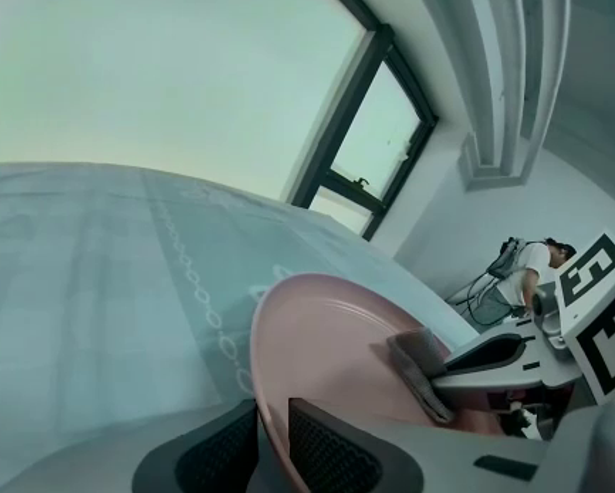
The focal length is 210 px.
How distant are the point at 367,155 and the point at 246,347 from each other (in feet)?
4.99

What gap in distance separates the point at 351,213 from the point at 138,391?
1.67 m

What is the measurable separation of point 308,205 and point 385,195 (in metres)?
0.88

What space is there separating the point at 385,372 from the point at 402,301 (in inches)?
10.43

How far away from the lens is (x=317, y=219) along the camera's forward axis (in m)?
0.73

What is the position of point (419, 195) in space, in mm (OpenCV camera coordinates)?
(882, -422, 1664)

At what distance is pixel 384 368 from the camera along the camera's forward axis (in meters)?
0.17

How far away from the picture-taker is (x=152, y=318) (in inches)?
4.51

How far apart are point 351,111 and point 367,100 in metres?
0.20

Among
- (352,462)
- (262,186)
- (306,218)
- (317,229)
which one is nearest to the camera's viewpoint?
(352,462)

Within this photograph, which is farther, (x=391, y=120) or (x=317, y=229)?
(x=391, y=120)

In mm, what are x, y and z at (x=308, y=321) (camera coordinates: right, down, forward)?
(2, 62, 169)

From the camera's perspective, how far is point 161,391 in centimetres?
7.8

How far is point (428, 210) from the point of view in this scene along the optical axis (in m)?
1.65

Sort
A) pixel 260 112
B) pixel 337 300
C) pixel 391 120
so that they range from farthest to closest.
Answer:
pixel 391 120
pixel 260 112
pixel 337 300

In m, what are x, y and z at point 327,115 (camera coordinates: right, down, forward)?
(0.117, -0.692, 1.101)

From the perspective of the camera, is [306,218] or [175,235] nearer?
[175,235]

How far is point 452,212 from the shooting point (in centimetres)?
168.5

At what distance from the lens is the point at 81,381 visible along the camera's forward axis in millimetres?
56

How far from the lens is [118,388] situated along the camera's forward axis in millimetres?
65

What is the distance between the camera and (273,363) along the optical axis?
0.403 ft

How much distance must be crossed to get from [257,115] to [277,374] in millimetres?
1037

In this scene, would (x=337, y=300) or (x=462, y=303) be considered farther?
(x=462, y=303)
